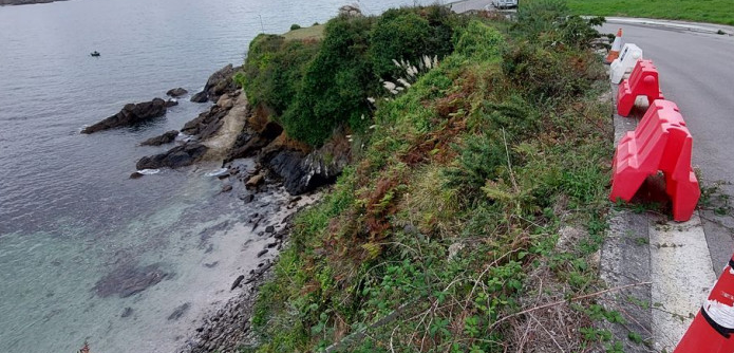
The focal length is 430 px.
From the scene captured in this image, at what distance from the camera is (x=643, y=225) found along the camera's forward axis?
3986 millimetres

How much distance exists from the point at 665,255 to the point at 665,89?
664cm

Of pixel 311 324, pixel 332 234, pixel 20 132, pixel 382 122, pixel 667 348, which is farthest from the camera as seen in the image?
pixel 20 132

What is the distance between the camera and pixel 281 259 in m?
12.3

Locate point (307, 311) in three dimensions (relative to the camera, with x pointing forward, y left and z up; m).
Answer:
(7.20, 0.93, -2.19)

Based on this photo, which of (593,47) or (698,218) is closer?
(698,218)

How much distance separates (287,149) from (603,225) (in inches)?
738

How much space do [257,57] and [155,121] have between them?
1357 cm

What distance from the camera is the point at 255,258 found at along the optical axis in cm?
1544

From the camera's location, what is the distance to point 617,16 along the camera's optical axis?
79.7 ft

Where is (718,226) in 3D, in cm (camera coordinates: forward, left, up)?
(395, -345, -49)

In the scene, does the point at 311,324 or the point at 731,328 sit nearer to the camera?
the point at 731,328

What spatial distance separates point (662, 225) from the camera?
4.03m

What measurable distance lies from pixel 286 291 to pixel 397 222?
463cm

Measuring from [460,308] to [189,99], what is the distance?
129 feet

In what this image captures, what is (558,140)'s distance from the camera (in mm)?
5697

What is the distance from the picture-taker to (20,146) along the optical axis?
102 feet

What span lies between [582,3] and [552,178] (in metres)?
30.7

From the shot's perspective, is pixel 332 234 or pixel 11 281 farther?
pixel 11 281

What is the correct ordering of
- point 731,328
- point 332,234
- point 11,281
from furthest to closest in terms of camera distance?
point 11,281
point 332,234
point 731,328

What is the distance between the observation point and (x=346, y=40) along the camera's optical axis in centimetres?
1763

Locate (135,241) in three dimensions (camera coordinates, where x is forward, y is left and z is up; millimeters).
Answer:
(18031, 8971, -2546)

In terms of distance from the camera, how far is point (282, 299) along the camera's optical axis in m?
10.1
